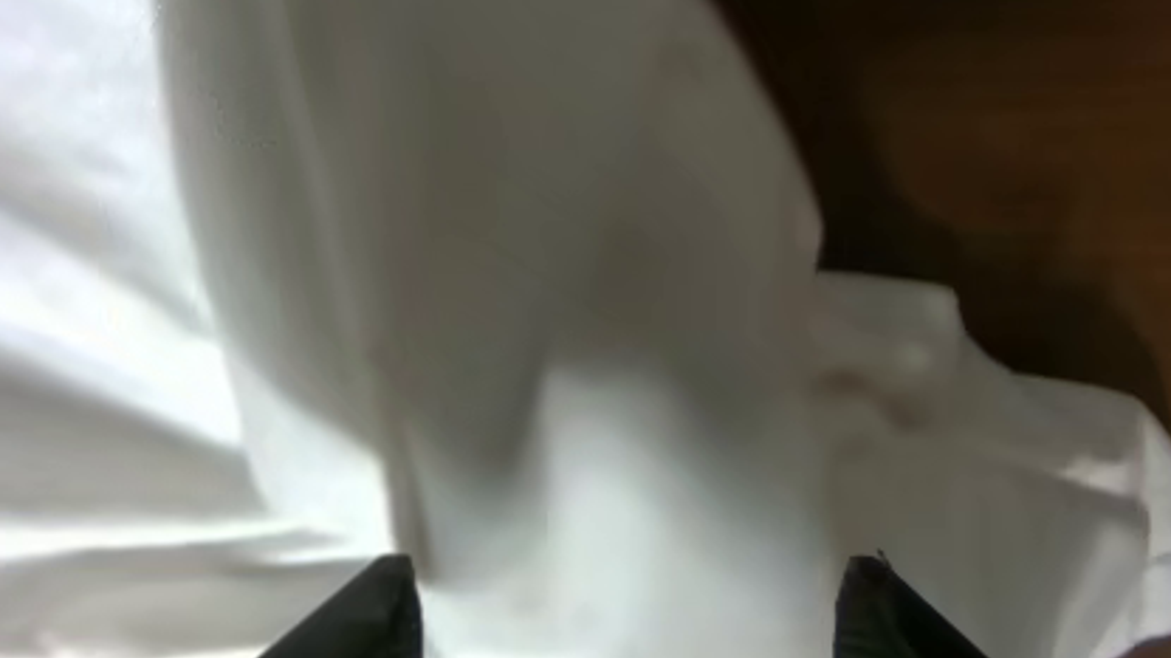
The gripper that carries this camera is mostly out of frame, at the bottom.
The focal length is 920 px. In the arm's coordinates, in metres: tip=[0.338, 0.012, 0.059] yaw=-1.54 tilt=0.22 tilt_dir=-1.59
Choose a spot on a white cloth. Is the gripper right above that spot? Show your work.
White cloth: pixel (489, 351)
Spot straight below the gripper: (581, 468)
Offset right in the image ≈ -0.011 m
Offset up in the image ≈ 0.013 m
Image right, in the arm's axes = (cos(yaw), sin(yaw)) = (cos(-1.54), sin(-1.54)) = (0.031, -1.000)
Image up, in the arm's axes = (-sin(yaw), cos(yaw)) = (1.000, 0.031)
Move = offset right × image right + offset up × image up = -0.011 × (0.031, -1.000) + 0.013 × (1.000, 0.031) = (0.013, 0.011) m
New position = tip + move = (0.338, 0.012) + (0.013, 0.011) = (0.351, 0.023) m
Length of the move = √(0.013² + 0.011²) = 0.017 m
Lined up (within 0.02 m)? 0.017 < 0.02, so yes
